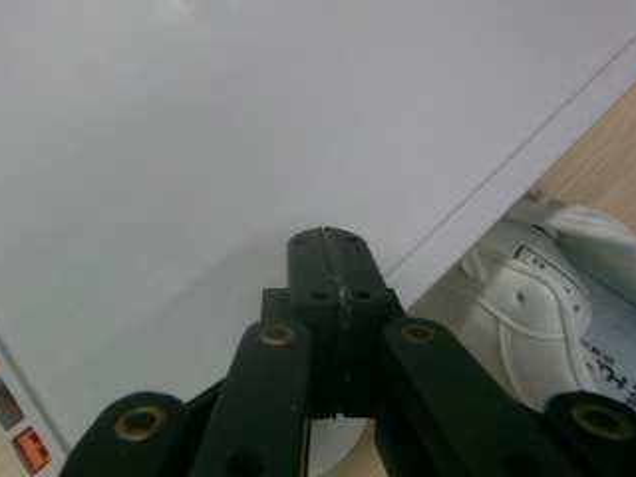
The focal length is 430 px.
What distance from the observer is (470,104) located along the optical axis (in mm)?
141

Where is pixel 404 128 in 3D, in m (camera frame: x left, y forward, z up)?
(-0.027, 0.137, 0.034)

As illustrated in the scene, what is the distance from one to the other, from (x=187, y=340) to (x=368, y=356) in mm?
52

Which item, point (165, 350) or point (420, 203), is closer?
point (165, 350)

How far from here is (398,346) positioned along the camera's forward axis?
6.8 cm

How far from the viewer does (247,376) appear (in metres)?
0.06

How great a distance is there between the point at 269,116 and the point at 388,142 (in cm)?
3.8

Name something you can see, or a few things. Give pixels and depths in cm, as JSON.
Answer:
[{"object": "white lid", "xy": [209, 128], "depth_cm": 13.4}]

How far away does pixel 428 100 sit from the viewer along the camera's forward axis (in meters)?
0.14

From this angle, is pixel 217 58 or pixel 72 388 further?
pixel 217 58

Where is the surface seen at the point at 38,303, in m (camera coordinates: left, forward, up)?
(0.074, 0.108, -0.017)

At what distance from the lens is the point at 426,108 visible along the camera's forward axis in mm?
140

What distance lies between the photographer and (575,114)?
0.14 metres

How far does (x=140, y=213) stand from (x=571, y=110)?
0.443ft

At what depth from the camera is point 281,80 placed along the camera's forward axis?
142 mm

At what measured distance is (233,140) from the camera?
13.3 cm

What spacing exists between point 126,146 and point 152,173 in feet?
0.04

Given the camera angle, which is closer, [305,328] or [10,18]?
[305,328]
